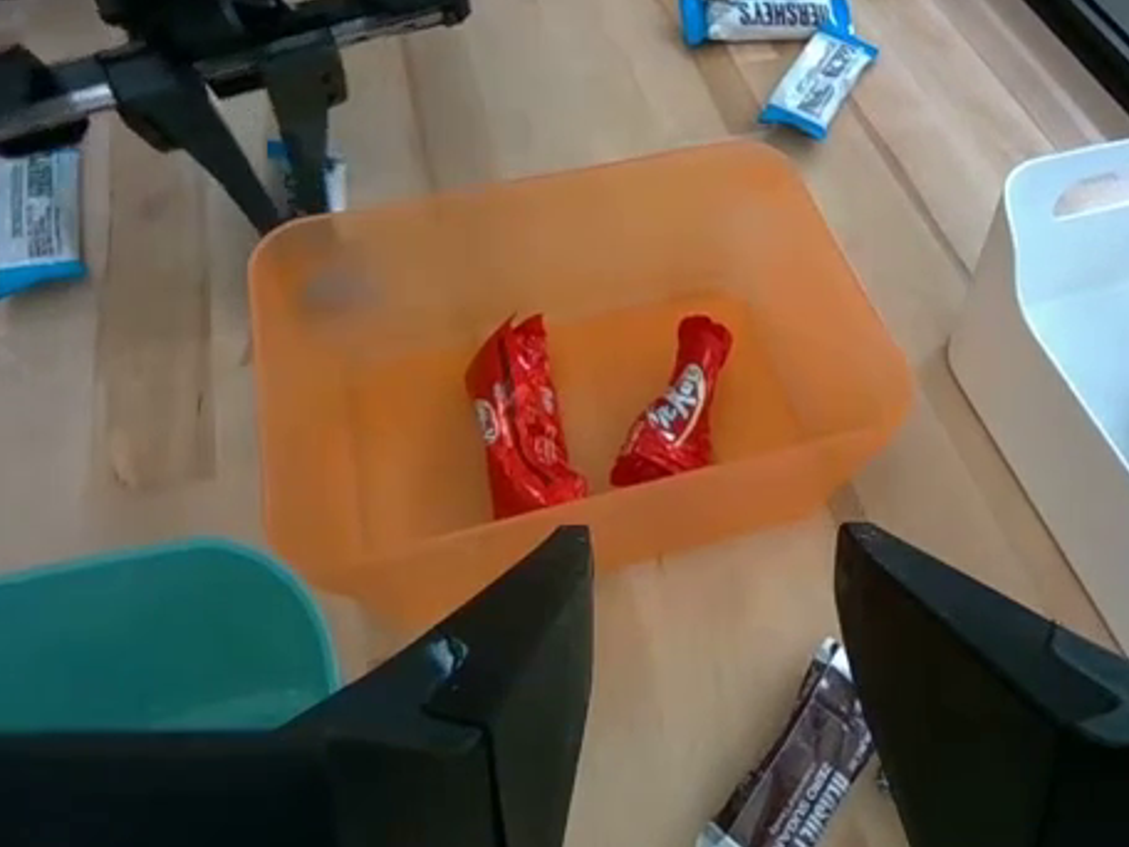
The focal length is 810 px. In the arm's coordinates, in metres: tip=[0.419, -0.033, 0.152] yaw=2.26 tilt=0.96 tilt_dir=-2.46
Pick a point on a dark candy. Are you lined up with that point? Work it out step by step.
Dark candy: at (791, 751)
Where the gripper would land if it went straight down: (695, 787)
Offset right in the image ≈ 0.027 m
Offset up in the image ≈ 0.008 m
Image right, in the arm's axes = (cos(yaw), sin(yaw)) = (cos(2.26), sin(2.26)) = (-0.636, 0.772)
Image up, in the arm's axes = (-sin(yaw), cos(yaw)) = (-0.772, -0.636)
Move = offset right · image right + offset up · image up = 0.027 · (-0.636, 0.772) + 0.008 · (-0.772, -0.636) = (-0.023, 0.016) m
Target = tip + move = (0.419, -0.033) + (-0.023, 0.016) = (0.396, -0.017) m
Length of the move = √((-0.023)² + 0.016²) = 0.028 m
Lined up (within 0.02 m)? 0.028 ≥ 0.02, so no
